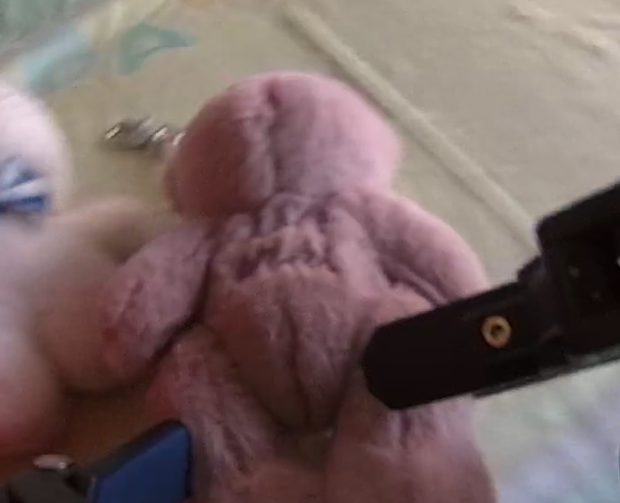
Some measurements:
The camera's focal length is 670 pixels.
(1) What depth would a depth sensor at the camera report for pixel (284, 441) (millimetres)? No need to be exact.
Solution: 145 millimetres
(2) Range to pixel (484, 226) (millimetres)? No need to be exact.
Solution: 212 millimetres
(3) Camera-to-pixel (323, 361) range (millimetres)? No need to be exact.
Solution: 143 millimetres
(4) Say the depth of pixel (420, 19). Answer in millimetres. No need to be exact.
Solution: 280 millimetres
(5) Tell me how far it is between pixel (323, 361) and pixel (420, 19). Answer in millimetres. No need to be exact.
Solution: 192 millimetres
